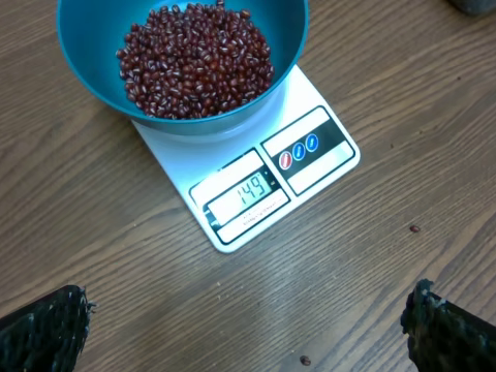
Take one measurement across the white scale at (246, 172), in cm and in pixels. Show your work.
Actual span: about 15.2 cm
Edge pixels: (178, 191), (321, 96)
Span in pixels = sqrt((321 - 178)^2 + (191 - 96)^2) = 172 px
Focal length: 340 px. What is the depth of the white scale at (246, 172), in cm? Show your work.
Depth = focal length * actual span / span in pixels = 340 * 15.2 / 172 = 30.0 cm
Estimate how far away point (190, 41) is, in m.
0.268
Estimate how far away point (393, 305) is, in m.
0.281
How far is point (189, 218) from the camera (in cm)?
29.2
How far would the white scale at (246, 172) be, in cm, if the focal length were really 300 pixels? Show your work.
Depth = focal length * actual span / span in pixels = 300 * 15.2 / 172 = 26.5 cm
